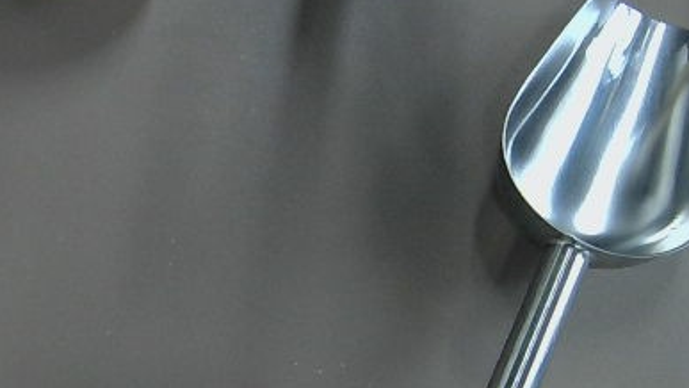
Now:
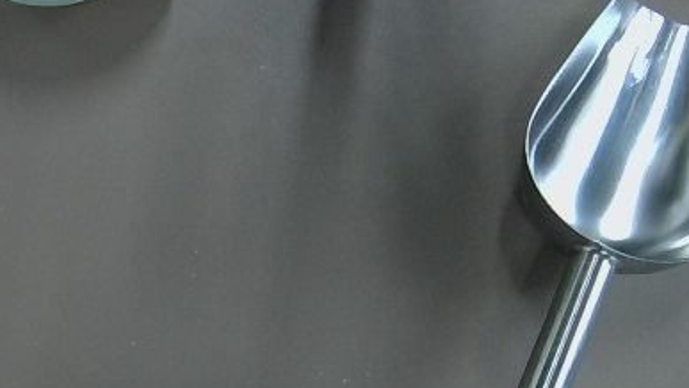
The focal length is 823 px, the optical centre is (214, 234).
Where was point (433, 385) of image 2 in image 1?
[407, 376]
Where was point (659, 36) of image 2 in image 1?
[637, 33]
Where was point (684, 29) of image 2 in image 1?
[661, 26]
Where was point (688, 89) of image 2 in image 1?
[664, 87]
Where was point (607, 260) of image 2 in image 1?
[581, 254]
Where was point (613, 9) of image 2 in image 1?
[591, 6]
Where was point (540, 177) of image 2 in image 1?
[516, 171]
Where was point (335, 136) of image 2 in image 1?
[314, 127]
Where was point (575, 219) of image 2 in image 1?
[550, 213]
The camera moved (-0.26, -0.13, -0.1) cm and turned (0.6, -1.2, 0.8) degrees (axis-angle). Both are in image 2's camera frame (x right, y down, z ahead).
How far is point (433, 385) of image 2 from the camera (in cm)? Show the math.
Same point in image 1: (407, 376)
Lens distortion: small
Without the rotation = (407, 376) rotated by (-0.6, 1.2, -0.8) degrees = (428, 383)
Shift in x = 428 - 433 = -5 px, too small to triangulate
Estimated depth: about 38.3 cm
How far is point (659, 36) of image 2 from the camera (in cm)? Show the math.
Same point in image 1: (637, 33)
Lens distortion: small
Without the rotation = (637, 33) rotated by (-0.6, 1.2, -0.8) degrees = (655, 34)
Shift in x = 655 - 659 = -4 px, too small to triangulate
Estimated depth: about 39.6 cm
